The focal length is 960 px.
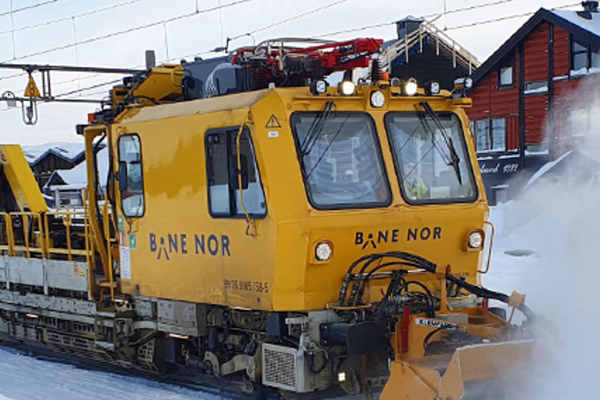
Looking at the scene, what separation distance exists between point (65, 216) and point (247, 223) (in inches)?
182

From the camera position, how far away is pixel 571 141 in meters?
29.6

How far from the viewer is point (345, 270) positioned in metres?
8.69

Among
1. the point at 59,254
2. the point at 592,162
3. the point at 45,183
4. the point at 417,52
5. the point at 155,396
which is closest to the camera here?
the point at 155,396

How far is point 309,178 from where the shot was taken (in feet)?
28.0

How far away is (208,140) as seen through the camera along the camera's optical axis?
905cm

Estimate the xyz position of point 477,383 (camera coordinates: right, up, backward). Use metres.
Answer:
(1.37, -1.42, -7.33)

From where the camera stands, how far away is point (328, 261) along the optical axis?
8.53m

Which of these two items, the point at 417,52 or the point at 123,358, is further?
the point at 417,52

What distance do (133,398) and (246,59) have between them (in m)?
3.68

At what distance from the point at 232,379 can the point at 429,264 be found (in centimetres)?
255

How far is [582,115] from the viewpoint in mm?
29560

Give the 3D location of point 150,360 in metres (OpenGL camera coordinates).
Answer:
(-1.67, -1.79, -10.69)

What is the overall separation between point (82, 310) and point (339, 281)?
4.02 meters

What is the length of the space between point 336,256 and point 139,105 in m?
3.23

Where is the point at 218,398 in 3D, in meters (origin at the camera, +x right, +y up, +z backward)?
(-0.84, -2.04, -9.77)

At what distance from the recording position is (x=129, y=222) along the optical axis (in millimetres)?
10463

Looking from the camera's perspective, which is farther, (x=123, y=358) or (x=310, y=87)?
(x=123, y=358)

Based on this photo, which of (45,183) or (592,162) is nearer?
(592,162)

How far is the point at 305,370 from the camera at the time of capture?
8.40 m

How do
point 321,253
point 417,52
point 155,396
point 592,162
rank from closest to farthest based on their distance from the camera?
point 321,253 → point 155,396 → point 592,162 → point 417,52

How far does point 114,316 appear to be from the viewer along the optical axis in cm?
1083

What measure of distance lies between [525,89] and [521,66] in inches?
32.2
